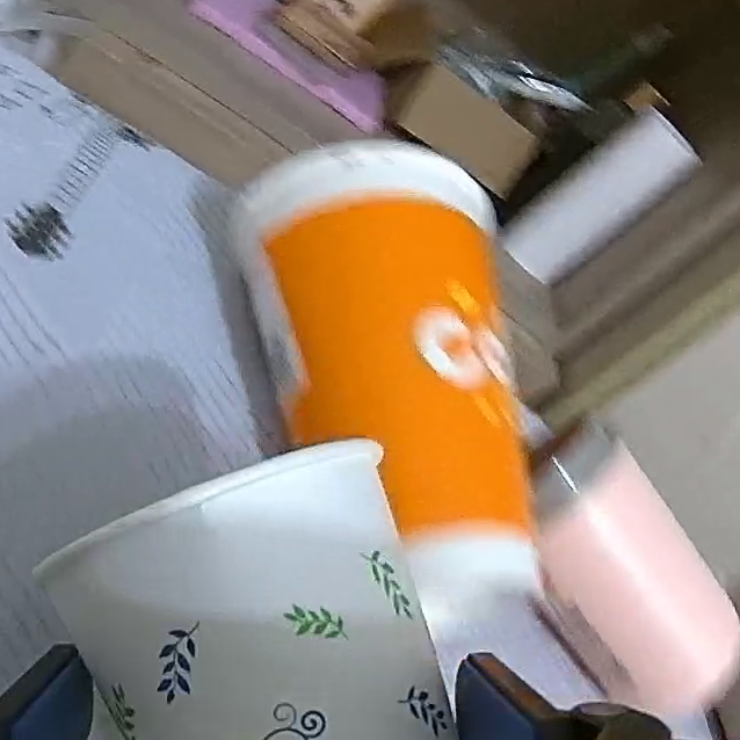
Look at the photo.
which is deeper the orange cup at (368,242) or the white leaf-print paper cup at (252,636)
The orange cup.
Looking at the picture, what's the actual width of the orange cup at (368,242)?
6.7 cm.
